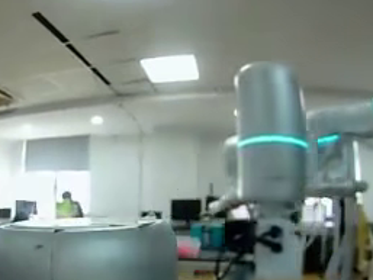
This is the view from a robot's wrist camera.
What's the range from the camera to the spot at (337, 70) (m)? Approximately 3.507 metres.
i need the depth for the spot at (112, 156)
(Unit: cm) Approximately 504.1 centimetres.
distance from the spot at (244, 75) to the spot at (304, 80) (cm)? roughly 382.9 centimetres
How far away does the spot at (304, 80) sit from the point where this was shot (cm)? Roughly 386.4 centimetres from the viewpoint.
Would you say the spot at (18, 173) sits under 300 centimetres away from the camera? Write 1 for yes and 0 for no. 0
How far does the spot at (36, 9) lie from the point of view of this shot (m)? Approximately 2.226 metres.
